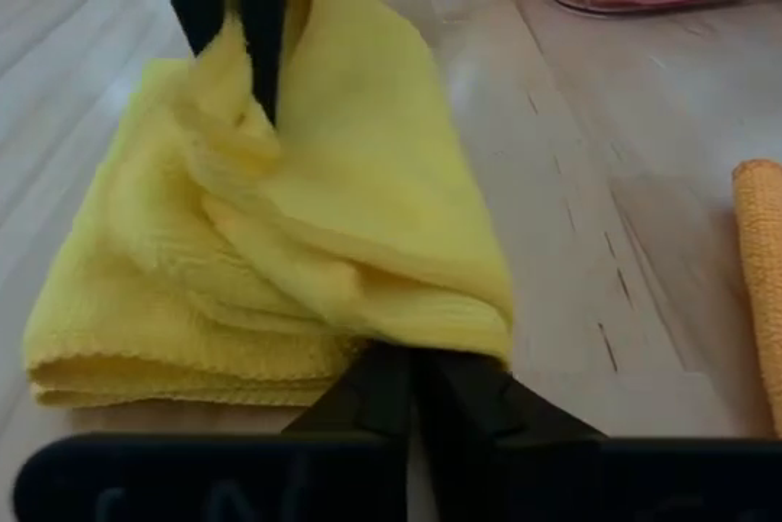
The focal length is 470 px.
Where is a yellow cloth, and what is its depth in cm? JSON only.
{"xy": [272, 244], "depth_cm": 9.6}
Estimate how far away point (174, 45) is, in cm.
23.0
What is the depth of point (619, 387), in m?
0.11
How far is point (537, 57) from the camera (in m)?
0.22
